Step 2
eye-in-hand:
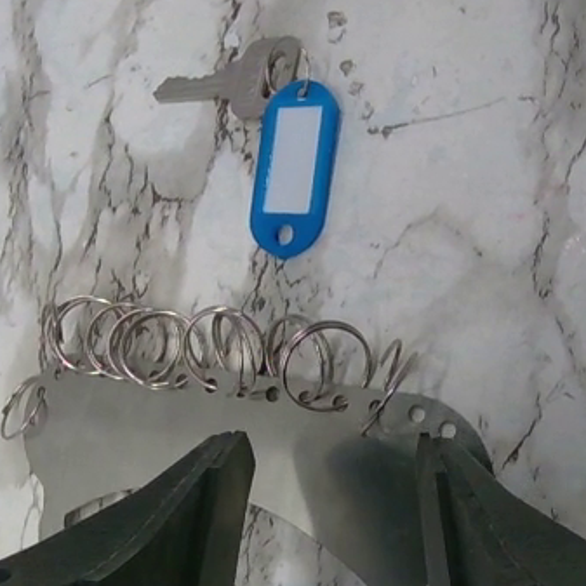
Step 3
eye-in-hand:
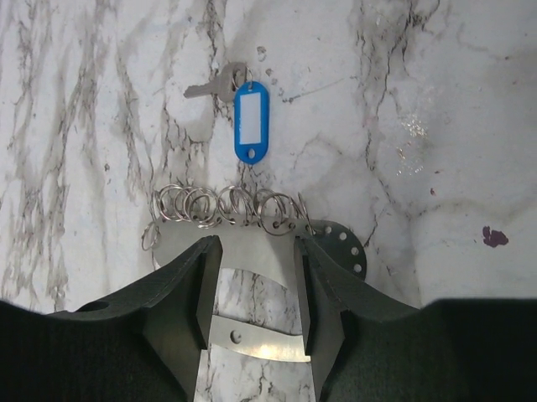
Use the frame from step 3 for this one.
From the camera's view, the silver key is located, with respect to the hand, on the left.
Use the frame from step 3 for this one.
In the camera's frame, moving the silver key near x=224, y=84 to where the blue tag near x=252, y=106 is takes 0.019 m right, 0.019 m down and 0.014 m back.
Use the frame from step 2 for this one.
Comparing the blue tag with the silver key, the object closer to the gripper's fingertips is the blue tag.
